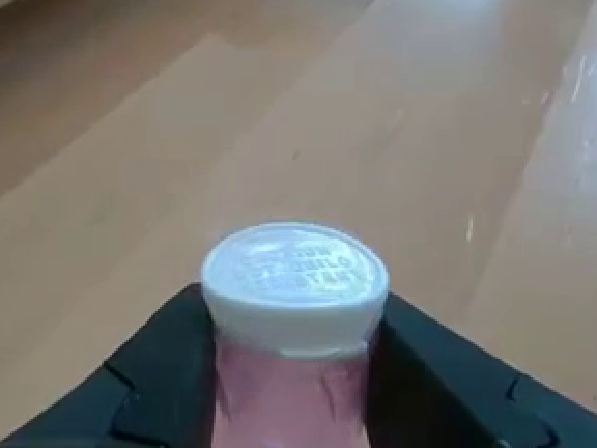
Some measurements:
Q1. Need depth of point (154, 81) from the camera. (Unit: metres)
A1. roughly 0.257 m

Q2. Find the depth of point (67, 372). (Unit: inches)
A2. roughly 6.5 in

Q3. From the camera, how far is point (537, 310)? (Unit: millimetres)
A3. roughly 202 mm

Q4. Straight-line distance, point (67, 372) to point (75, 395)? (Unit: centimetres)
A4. roughly 10.6 cm

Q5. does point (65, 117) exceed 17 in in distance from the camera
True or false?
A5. false

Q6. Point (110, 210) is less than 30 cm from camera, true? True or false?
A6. true

